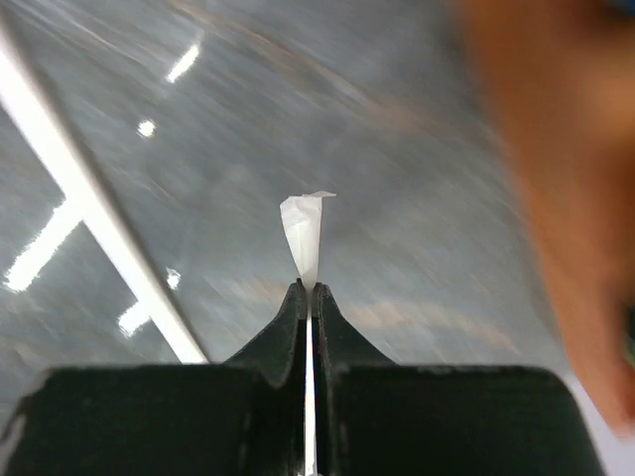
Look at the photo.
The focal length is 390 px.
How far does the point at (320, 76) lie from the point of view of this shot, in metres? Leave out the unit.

0.124

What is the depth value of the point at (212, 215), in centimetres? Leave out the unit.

15.7

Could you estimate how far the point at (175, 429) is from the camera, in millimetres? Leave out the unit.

31

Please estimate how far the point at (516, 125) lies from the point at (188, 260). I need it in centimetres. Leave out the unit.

14.4

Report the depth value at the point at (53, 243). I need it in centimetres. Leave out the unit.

15.8

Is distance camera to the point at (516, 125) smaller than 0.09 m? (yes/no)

No.

